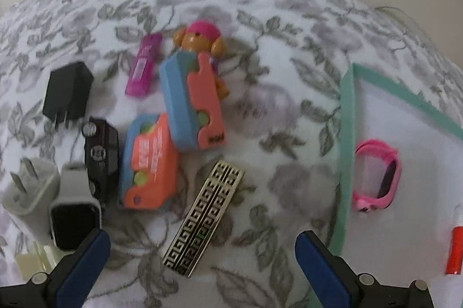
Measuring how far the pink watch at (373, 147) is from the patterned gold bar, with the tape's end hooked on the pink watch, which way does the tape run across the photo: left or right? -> left
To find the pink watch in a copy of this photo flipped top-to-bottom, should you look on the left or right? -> right
